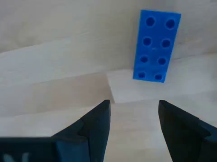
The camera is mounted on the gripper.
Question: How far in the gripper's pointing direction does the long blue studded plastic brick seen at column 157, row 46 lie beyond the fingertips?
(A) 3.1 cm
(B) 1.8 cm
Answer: A

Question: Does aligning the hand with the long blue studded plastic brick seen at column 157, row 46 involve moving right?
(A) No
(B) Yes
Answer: B

